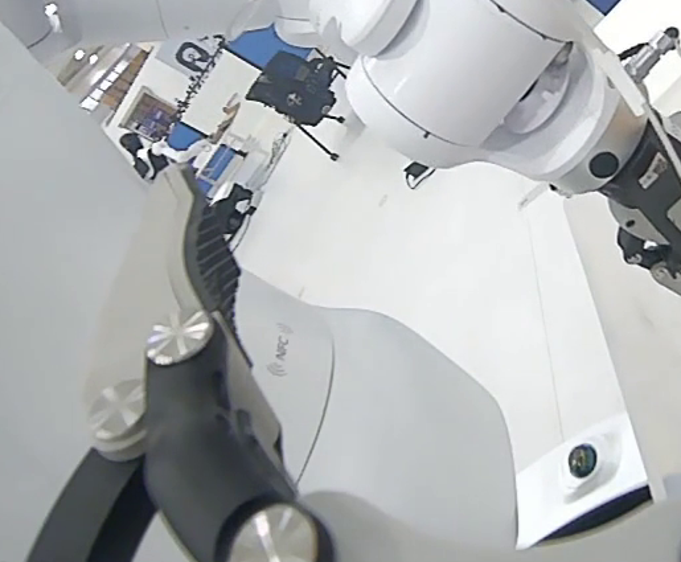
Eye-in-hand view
Between the surface at (x=519, y=299) and the surface at (x=566, y=366), the distance is 298 mm.
The distance from the camera to the surface at (x=519, y=299) is 1754 mm.
In this image, the depth of the surface at (x=464, y=86) is roughly 269 mm.
Between the surface at (x=369, y=533) and the surface at (x=340, y=471), the one closer to the camera is the surface at (x=369, y=533).
The Euclidean distance from the surface at (x=464, y=86) to the surface at (x=369, y=533) measures 234 mm.
The real-world distance between the surface at (x=526, y=411) and the surface at (x=426, y=16) is approximately 1435 mm.
